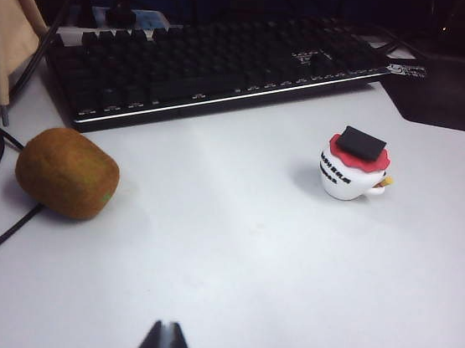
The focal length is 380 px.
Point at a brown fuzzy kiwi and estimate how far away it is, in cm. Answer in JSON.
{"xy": [68, 173], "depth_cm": 25.2}
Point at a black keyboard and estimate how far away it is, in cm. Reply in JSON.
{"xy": [205, 65], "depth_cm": 42.1}
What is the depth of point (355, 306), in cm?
25.6
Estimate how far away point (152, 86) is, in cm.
37.5
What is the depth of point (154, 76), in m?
0.39
